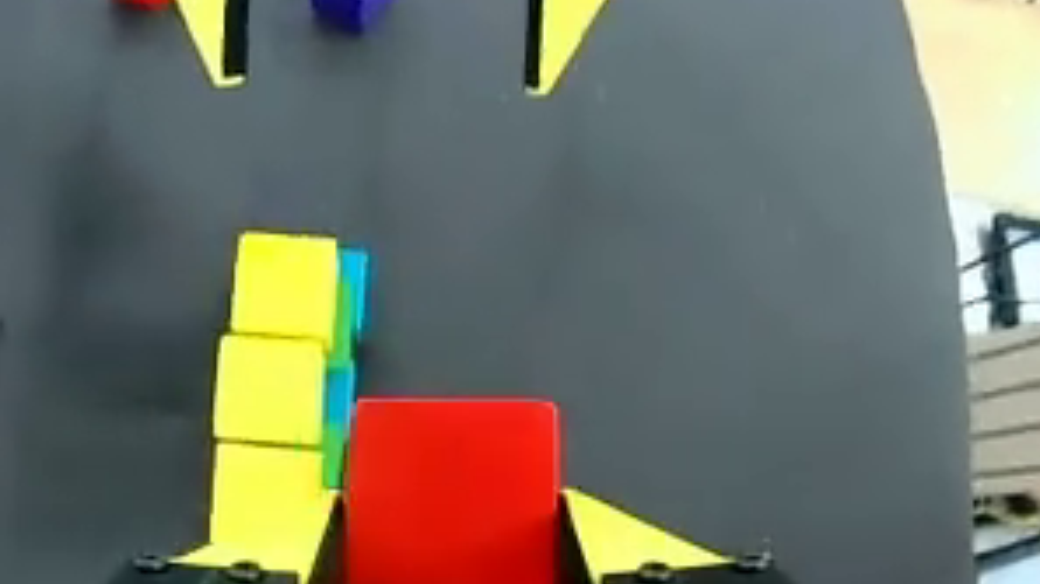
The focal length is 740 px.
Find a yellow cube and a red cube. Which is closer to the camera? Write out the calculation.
Yellow cube: pixel (285, 274), depth ≈ 22.1 cm
Red cube: pixel (449, 477), depth ≈ 10.6 cm
Compare the depths: 10.6 < 22.1
Answer: red cube
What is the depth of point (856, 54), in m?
0.394
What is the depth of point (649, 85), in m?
0.364
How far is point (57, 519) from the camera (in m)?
0.262
